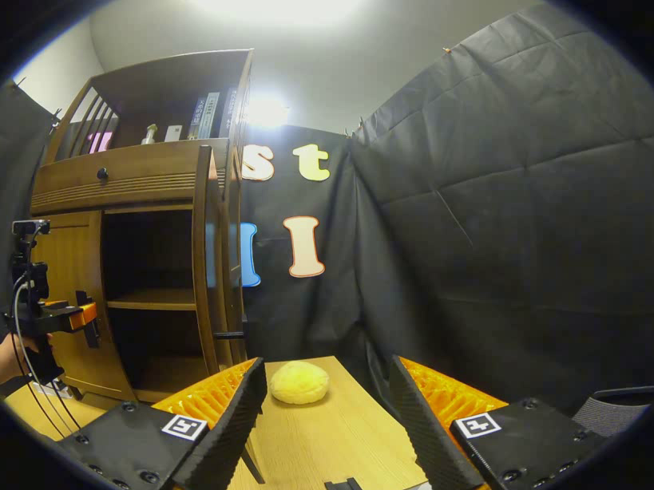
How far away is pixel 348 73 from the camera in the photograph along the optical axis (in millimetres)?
1493

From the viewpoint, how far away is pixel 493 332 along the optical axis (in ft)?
1.655

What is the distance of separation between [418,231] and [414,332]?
422mm

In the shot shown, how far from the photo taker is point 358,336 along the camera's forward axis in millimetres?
1180

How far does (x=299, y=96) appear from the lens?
55.97 inches

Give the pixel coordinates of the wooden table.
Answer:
(326, 455)

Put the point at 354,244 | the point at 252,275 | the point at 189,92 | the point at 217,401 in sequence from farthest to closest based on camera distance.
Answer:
the point at 354,244 → the point at 252,275 → the point at 189,92 → the point at 217,401

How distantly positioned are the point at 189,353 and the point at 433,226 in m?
0.953

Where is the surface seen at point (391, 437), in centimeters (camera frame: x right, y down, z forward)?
(15.1, 50.7, 42.5)

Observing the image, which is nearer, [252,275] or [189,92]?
[189,92]

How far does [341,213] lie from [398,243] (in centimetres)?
48.8

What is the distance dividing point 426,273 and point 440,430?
30.55 inches

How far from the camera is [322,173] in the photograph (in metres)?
1.401

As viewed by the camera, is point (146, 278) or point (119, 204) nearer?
point (119, 204)

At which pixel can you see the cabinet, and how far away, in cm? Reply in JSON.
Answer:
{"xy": [134, 175], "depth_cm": 40.7}

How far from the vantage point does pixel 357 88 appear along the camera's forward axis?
60.95 inches

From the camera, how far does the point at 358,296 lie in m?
1.215

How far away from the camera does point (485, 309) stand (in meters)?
0.543

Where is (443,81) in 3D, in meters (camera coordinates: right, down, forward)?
(0.400, -0.649, 0.651)
